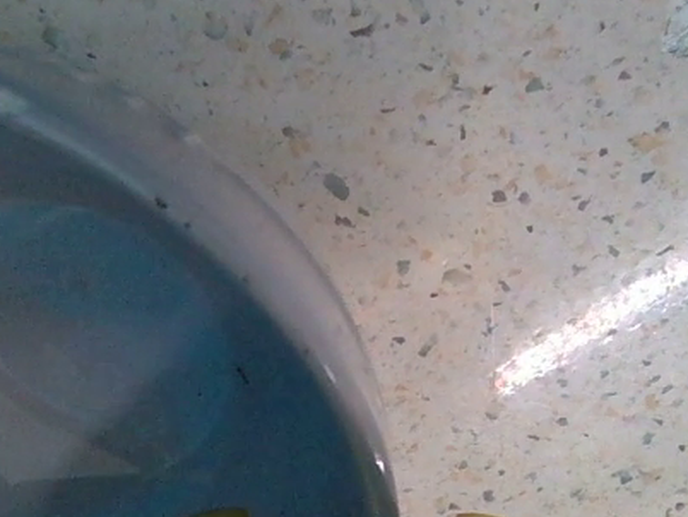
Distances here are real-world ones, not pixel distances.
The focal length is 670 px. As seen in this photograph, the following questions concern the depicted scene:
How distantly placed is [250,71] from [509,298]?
2.50 inches

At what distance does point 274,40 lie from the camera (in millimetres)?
114

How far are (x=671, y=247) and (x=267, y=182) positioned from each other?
2.99 inches

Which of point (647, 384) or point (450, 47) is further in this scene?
point (647, 384)

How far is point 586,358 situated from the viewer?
13.3cm

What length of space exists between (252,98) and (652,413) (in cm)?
10.2

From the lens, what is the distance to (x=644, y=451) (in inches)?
5.53

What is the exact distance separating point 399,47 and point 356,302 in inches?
1.86

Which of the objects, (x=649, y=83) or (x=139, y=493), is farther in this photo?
(x=139, y=493)

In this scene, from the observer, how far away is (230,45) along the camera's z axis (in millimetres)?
114

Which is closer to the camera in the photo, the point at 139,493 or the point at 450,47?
the point at 450,47

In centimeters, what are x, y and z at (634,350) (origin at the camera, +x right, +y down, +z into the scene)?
(5.8, 1.8, 13.2)

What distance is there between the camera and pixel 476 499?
0.15 metres

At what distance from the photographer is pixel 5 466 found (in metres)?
0.14

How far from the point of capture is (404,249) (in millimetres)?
126

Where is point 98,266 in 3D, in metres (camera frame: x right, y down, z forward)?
(-0.045, 0.002, 0.122)

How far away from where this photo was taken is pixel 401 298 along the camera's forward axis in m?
0.13

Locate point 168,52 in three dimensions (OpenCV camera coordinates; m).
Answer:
(-0.030, -0.035, 0.115)

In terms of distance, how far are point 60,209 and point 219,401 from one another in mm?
46

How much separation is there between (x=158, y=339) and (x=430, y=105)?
6.7 cm

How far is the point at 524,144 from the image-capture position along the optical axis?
0.12 m
